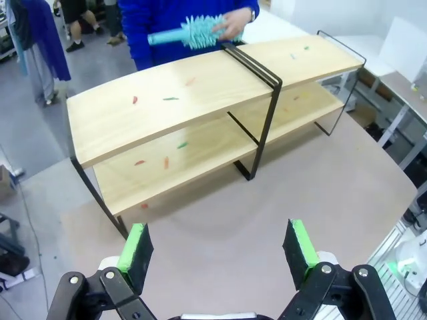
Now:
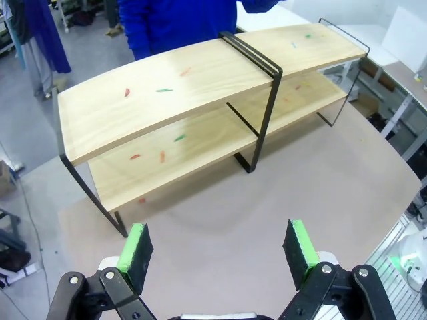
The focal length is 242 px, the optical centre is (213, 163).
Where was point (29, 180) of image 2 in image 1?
[29, 185]
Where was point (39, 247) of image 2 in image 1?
[38, 252]
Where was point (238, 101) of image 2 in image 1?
[239, 111]
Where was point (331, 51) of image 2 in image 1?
[328, 63]
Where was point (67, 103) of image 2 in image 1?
[76, 108]
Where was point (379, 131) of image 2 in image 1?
[377, 140]
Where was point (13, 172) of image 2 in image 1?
[13, 177]
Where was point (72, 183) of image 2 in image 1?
[72, 189]
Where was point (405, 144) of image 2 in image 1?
[402, 153]
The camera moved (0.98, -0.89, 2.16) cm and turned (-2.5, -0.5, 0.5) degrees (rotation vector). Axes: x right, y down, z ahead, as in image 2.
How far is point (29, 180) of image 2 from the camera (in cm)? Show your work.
Same point in image 1: (29, 185)
Lens distortion: too large to triangulate
Depth: about 157.7 cm
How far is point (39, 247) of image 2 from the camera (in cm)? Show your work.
Same point in image 1: (38, 252)
Lens distortion: too large to triangulate
Depth: about 129.6 cm
